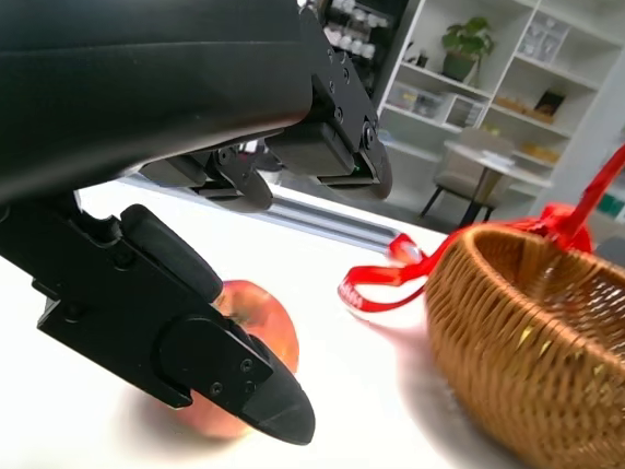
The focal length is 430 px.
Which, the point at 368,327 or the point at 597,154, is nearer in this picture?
the point at 368,327

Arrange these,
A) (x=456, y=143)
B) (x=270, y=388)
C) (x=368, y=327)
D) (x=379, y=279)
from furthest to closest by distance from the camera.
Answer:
(x=456, y=143)
(x=379, y=279)
(x=368, y=327)
(x=270, y=388)

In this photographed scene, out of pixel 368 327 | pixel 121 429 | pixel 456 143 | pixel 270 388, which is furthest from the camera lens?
pixel 456 143

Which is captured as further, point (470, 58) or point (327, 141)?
point (470, 58)

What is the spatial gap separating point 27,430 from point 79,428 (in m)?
0.02

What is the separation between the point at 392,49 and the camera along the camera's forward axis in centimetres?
332.4

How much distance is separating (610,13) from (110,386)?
4.24m

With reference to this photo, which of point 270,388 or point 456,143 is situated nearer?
point 270,388

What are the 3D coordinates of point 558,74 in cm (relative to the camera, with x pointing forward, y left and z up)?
(340.7, -193.9, 125.8)

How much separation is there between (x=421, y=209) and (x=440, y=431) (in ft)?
12.02

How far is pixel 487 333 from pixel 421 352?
0.10 meters

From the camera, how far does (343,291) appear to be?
0.33m

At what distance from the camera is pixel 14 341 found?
195 millimetres

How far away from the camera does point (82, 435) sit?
0.17m

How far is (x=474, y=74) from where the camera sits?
3.50 m

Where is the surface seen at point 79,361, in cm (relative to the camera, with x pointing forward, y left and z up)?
(19.7, 10.8, -5.9)

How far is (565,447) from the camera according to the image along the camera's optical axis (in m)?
0.20

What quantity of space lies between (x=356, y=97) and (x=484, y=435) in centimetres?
20.7

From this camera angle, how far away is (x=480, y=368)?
0.702 feet

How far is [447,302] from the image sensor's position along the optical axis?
242mm

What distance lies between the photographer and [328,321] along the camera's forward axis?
29.8 centimetres

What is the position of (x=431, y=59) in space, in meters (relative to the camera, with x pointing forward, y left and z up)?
(3.484, -0.954, 1.410)

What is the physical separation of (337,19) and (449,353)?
11.078ft
